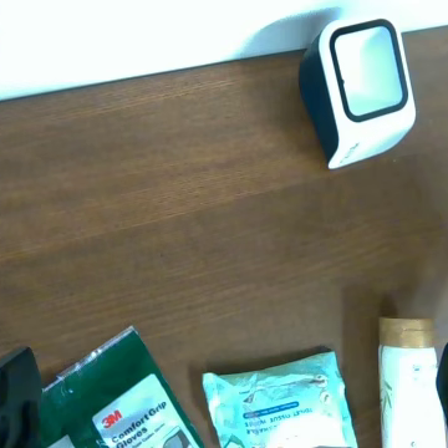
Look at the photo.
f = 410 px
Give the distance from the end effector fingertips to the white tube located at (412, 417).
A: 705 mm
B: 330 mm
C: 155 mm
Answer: B
